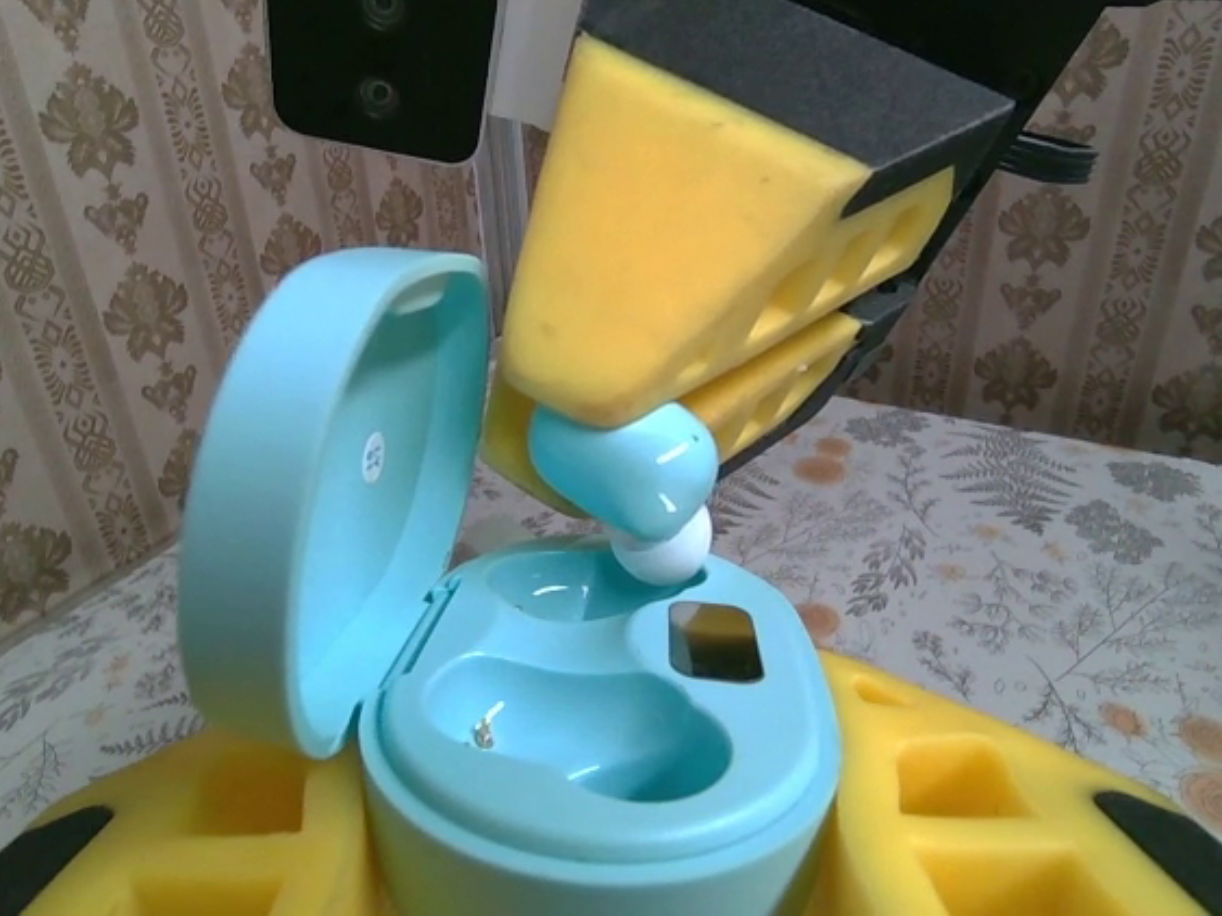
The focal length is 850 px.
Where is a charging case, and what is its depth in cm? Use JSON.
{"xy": [587, 741], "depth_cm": 7.1}
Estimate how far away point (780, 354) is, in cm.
11.5
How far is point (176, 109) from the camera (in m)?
0.611
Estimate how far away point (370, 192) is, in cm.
79.3
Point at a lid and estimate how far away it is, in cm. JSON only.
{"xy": [365, 426], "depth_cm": 8.0}
